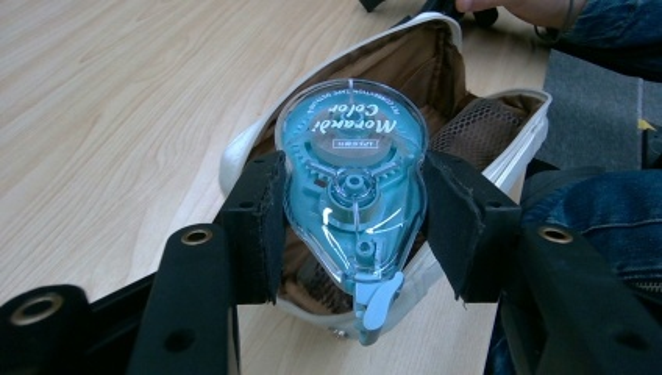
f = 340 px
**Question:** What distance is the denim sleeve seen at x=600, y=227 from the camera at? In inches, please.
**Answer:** 10.0 in

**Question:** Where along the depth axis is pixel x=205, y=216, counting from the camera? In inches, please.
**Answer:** 10.0 in

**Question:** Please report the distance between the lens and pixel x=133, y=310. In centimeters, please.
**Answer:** 6.8 cm

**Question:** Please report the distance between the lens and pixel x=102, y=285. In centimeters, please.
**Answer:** 22.3 cm

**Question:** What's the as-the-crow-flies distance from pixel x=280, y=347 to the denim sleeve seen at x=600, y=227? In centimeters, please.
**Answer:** 24.9 cm

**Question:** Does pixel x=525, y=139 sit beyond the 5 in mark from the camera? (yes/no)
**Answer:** Yes

